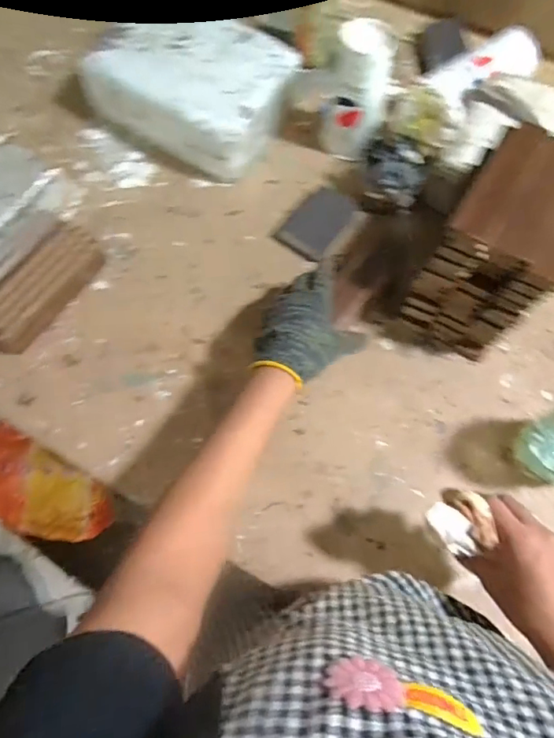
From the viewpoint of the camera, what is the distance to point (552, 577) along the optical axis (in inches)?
15.79

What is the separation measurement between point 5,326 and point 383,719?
583 mm

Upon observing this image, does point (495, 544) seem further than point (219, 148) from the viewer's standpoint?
No

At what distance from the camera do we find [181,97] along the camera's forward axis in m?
0.662

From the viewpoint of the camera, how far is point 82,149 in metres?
0.745

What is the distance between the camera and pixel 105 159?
2.413 ft

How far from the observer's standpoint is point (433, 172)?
0.663m

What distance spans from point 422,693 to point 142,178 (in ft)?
2.339

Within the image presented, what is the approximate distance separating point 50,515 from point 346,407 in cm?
86.2

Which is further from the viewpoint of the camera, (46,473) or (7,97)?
(46,473)

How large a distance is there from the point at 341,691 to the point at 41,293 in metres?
0.573

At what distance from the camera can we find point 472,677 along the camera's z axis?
0.937 feet

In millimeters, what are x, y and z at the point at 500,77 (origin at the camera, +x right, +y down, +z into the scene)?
(328, -428, 719)

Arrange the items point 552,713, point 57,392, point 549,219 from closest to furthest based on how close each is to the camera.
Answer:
point 552,713 → point 549,219 → point 57,392

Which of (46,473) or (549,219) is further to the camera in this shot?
(46,473)

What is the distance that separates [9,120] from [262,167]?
389 mm

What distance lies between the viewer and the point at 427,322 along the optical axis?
0.636 m

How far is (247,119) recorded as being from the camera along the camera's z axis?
0.677 metres

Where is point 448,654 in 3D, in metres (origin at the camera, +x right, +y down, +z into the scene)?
(0.106, 0.177, 0.303)

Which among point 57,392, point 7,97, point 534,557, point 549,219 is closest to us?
point 534,557

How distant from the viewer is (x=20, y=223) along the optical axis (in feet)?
2.115

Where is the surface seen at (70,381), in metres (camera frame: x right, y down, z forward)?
(-0.259, 0.015, 0.614)

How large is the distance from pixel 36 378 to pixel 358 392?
40.3 centimetres
